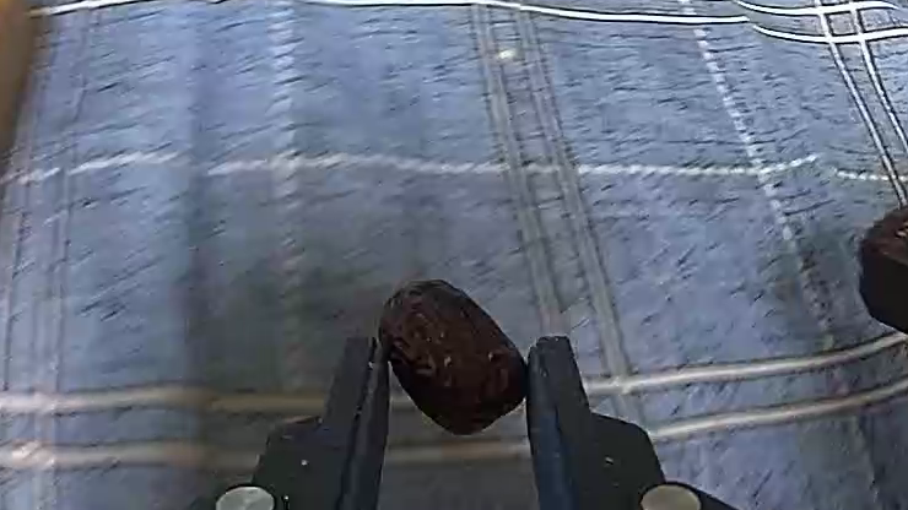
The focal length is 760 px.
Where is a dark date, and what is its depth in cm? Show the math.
Location: (450, 357)
Opposite edges: (395, 291), (500, 417)
Span in the image = sqrt((500 - 395)**2 + (417 - 291)**2) = 164 px
Real span ~ 2.7 cm
Distance from the camera = focal length * real span / span in the image = 760 * 2.7 / 164 = 12.5 cm
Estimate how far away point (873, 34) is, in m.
0.294
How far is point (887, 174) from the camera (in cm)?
25.6
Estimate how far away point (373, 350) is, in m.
0.117
